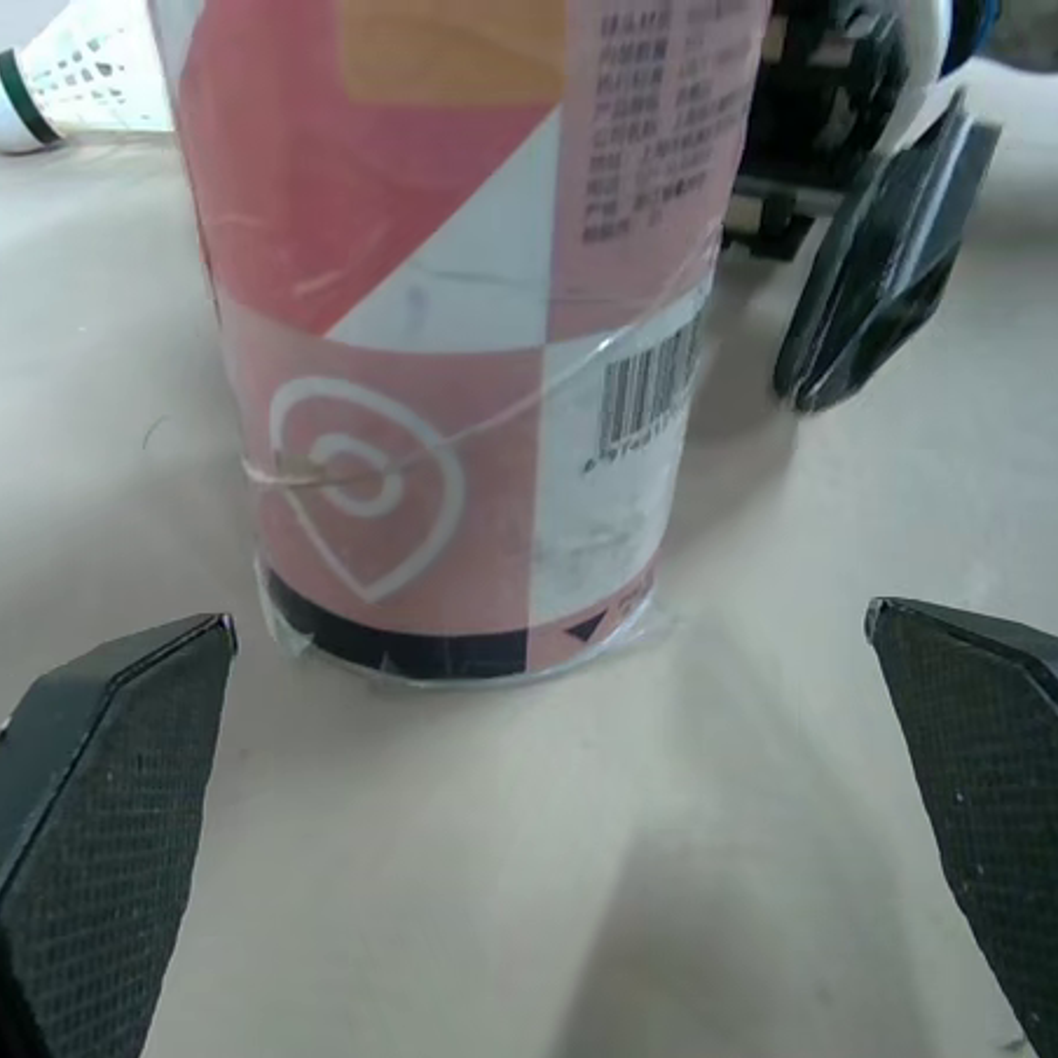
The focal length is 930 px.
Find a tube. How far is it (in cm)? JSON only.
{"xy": [473, 326], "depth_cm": 8.8}
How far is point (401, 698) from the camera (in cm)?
12.5
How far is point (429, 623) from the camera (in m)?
0.12
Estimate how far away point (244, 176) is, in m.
0.09
